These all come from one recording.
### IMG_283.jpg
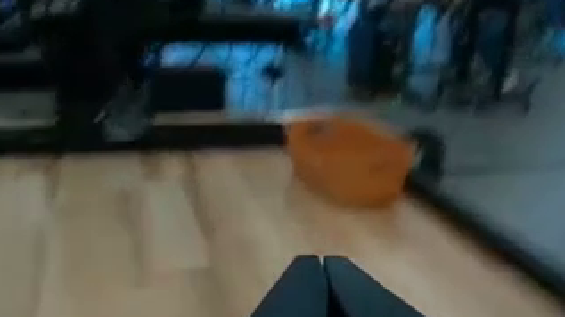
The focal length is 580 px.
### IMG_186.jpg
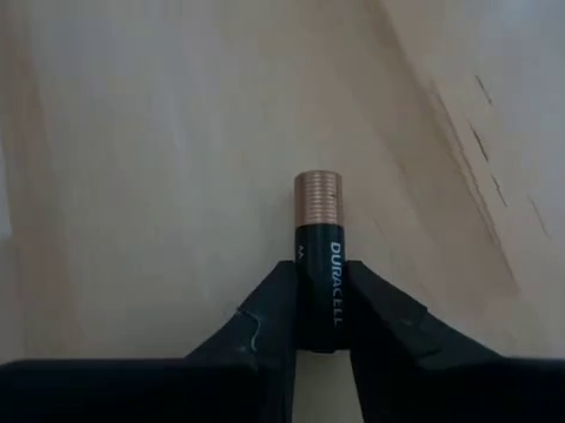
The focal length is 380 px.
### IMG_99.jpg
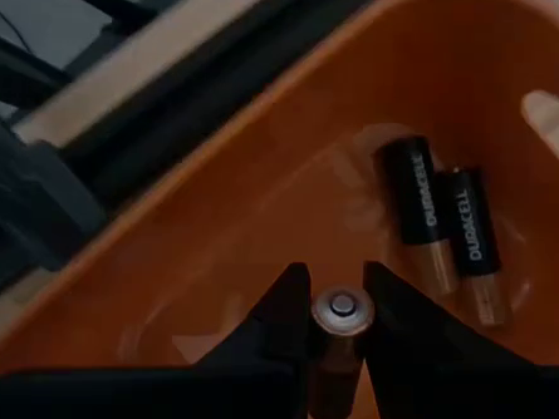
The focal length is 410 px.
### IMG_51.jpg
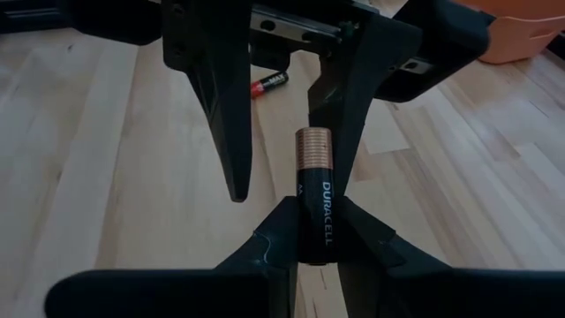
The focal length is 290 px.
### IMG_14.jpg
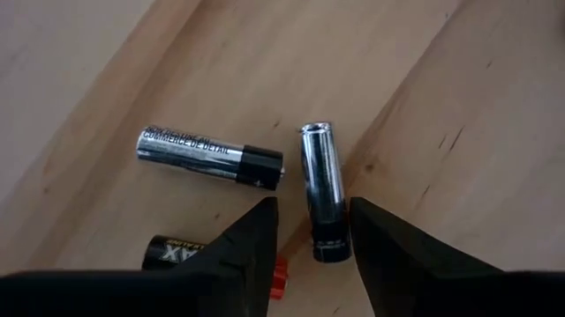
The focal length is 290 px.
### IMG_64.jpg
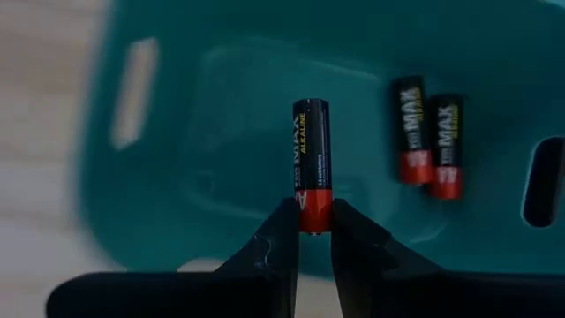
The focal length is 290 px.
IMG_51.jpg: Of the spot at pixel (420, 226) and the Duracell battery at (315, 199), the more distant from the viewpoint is the spot at pixel (420, 226).
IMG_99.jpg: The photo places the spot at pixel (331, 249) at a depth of 0.134 meters.
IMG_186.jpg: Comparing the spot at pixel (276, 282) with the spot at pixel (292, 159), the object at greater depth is the spot at pixel (292, 159).
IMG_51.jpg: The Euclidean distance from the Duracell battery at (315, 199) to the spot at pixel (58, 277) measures 0.212 meters.
